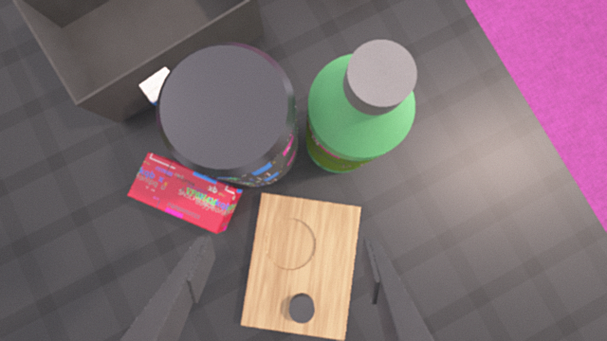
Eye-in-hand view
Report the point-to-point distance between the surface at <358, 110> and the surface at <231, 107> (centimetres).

6.5 centimeters

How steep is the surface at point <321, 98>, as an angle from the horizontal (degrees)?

57 deg

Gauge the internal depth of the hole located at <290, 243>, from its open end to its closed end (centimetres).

0.3 centimeters

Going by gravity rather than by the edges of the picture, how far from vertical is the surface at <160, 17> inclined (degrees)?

90 deg

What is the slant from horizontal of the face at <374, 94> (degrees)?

0 deg

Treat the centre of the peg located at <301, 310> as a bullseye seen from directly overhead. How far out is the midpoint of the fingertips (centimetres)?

6.3 centimeters

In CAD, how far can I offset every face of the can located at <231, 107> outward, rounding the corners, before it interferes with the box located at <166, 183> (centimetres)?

0.4 centimeters

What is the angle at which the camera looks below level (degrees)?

84 deg

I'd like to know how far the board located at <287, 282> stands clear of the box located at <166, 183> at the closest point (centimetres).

1.8 centimeters

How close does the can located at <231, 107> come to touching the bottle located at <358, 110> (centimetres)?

0.7 centimeters

